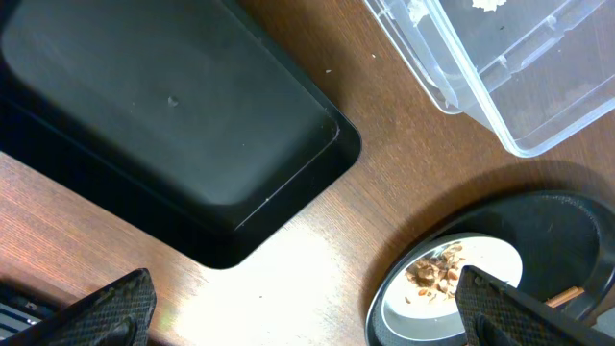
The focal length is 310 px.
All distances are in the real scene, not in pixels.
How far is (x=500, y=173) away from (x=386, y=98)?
0.168 m

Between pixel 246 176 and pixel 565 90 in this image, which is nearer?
pixel 565 90

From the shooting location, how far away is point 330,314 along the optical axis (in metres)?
0.412

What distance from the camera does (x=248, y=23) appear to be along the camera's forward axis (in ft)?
0.757

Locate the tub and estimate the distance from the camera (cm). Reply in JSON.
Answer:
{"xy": [508, 78], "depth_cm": 27.4}

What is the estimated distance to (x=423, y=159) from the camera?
31.7cm

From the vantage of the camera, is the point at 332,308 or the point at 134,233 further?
the point at 332,308

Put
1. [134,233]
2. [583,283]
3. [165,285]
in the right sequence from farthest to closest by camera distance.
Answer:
[583,283]
[165,285]
[134,233]

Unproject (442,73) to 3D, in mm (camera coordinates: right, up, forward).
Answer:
(115, 88, 270)

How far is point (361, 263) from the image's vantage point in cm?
37.5

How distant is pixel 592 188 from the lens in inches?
14.82

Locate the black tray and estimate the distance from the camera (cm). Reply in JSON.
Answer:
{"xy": [173, 125], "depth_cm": 26.0}

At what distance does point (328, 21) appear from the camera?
0.241m

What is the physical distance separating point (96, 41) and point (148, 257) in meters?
0.208

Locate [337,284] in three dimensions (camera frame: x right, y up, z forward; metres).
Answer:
(0.035, -0.137, 0.387)

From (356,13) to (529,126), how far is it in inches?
5.94

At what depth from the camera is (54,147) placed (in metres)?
0.244

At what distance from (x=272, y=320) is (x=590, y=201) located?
41.1 cm

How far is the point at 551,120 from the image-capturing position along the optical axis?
0.676ft
